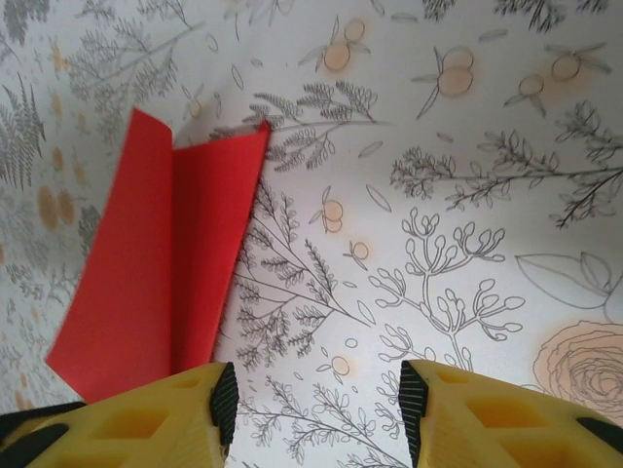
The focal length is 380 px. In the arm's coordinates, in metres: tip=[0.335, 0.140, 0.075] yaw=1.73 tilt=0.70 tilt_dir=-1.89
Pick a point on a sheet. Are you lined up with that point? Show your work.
Sheet: at (435, 219)
Where the gripper would land if it went straight down: (418, 307)
Gap right in the image ≈ 0.006 m
Gap up in the image ≈ 0.033 m
Image right, in the arm's axes = (cos(yaw), sin(yaw)) = (cos(1.73), sin(1.73)) = (-0.159, 0.987)
Image up, in the arm's axes = (-sin(yaw), cos(yaw)) = (-0.987, -0.159)
Move = gap right × image right + gap up × image up = 0.006 × (-0.159, 0.987) + 0.033 × (-0.987, -0.159) = (-0.034, 0.001) m
Goal = tip + move = (0.335, 0.140) + (-0.034, 0.001) = (0.301, 0.141) m
Length of the move = √((-0.034)² + 0.001²) = 0.034 m
Lined up (within 0.02 m)? 0.034 ≥ 0.02, so no
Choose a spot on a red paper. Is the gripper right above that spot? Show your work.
Red paper: at (143, 317)
Where the gripper would land if it went straight down: (418, 307)
Gap right in the image ≈ -0.112 m
Gap up in the image ≈ -0.012 m
Image right, in the arm's axes = (cos(yaw), sin(yaw)) = (cos(1.73), sin(1.73)) = (-0.159, 0.987)
Image up, in the arm's axes = (-sin(yaw), cos(yaw)) = (-0.987, -0.159)
Move = gap right × image right + gap up × image up = -0.112 × (-0.159, 0.987) + (-0.012) × (-0.987, -0.159) = (0.030, -0.109) m
Goal = tip + move = (0.335, 0.140) + (0.030, -0.109) = (0.365, 0.031) m
Length of the move = √(0.030² + (-0.109)²) = 0.113 m
Lined up (within 0.02 m)? 0.113 ≥ 0.02, so no
